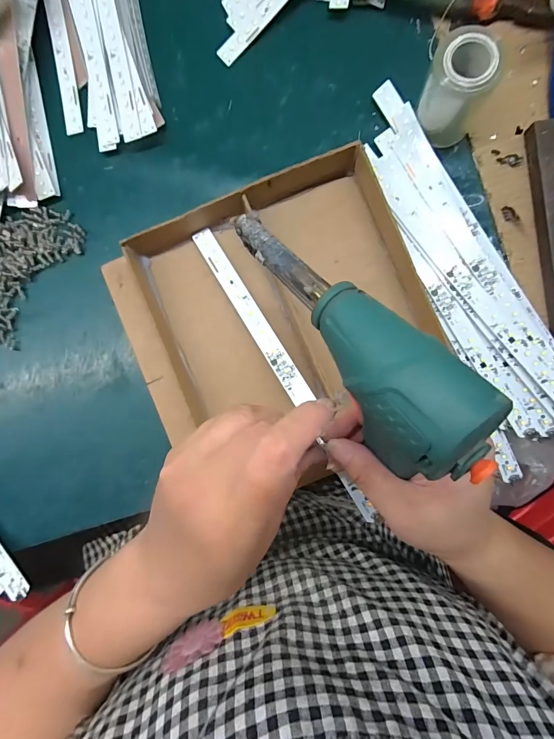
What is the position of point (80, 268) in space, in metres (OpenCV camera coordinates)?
(-0.186, -0.096, 0.332)

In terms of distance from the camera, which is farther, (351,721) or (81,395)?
(81,395)

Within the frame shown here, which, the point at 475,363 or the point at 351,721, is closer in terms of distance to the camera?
the point at 351,721

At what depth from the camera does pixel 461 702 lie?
172 mm

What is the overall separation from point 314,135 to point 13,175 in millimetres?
273

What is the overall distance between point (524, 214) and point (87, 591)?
0.45 m

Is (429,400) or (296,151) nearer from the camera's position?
(429,400)

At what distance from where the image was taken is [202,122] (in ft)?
1.09

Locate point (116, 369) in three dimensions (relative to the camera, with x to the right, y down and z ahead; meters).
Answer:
(-0.149, 0.000, 0.328)

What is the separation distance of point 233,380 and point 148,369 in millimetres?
81

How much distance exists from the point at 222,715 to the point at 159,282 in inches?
11.96

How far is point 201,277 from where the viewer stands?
1.059 feet

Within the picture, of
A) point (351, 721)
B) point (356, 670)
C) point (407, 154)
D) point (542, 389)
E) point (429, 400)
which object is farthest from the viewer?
point (407, 154)

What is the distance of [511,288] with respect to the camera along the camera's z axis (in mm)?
308

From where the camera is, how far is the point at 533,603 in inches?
9.57

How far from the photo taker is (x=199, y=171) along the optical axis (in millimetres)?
331

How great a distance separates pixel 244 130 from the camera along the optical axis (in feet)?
1.10

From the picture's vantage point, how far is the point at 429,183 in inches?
12.49

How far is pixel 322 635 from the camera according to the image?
0.683ft

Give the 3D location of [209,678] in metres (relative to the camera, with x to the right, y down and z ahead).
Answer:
(-0.037, 0.169, 0.192)

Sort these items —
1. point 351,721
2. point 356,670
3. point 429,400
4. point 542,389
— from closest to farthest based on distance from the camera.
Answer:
point 429,400
point 351,721
point 356,670
point 542,389

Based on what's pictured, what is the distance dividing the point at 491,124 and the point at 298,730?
45.4 centimetres

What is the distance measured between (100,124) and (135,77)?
0.05 meters
